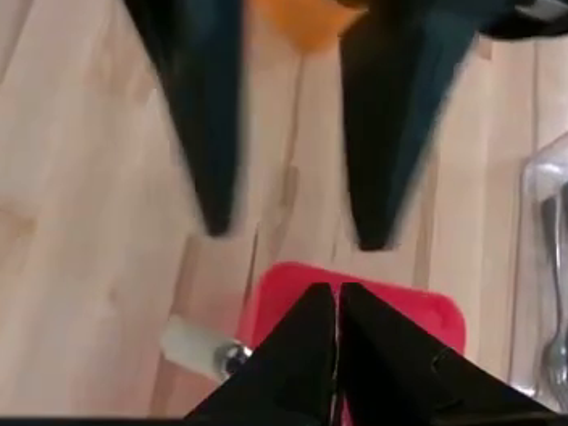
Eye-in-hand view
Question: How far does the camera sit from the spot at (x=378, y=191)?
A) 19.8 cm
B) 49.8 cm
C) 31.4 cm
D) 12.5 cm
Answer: D)

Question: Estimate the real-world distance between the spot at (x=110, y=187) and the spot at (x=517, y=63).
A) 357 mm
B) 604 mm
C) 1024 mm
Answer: A)

